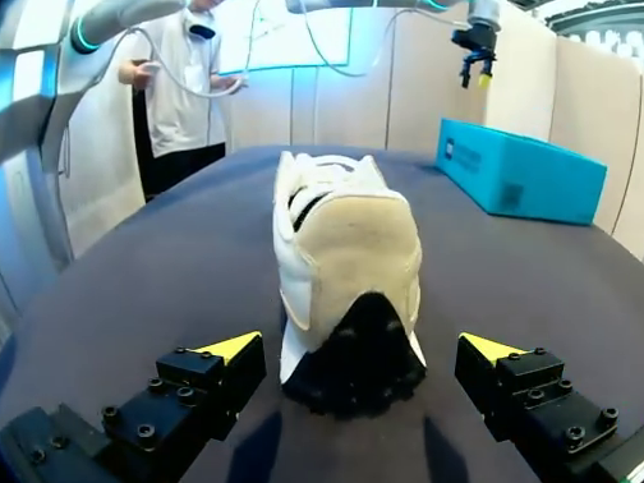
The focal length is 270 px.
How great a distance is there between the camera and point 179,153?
0.96 metres

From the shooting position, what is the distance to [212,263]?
0.914 feet

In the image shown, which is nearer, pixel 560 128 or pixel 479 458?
pixel 479 458

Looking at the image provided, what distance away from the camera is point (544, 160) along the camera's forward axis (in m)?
0.33

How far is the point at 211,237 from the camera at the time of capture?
0.33 m

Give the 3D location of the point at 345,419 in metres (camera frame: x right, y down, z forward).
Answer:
(0.010, 0.104, 0.133)

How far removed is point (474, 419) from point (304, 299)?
12.9cm

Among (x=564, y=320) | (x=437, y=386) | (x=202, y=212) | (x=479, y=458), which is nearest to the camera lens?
(x=479, y=458)

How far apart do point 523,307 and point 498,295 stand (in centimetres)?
2.9

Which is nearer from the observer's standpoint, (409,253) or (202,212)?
(409,253)

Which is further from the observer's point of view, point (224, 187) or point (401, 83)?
point (401, 83)

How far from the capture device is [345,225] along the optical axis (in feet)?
0.34

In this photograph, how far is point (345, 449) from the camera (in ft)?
0.38

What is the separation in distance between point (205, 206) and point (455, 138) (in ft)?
1.81

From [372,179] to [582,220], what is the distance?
20.92 inches

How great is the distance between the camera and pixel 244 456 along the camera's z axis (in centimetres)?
11.0

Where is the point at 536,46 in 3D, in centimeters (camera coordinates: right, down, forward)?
(144.5, -142.0, 105.9)

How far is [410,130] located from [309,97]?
771 millimetres

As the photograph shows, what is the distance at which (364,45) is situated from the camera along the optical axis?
58.61 inches

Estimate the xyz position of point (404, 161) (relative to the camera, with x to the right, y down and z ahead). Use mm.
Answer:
(234, -233, 729)

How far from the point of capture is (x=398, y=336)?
0.362 feet

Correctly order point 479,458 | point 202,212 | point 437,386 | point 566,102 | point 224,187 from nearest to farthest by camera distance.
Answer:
point 479,458 → point 437,386 → point 202,212 → point 224,187 → point 566,102
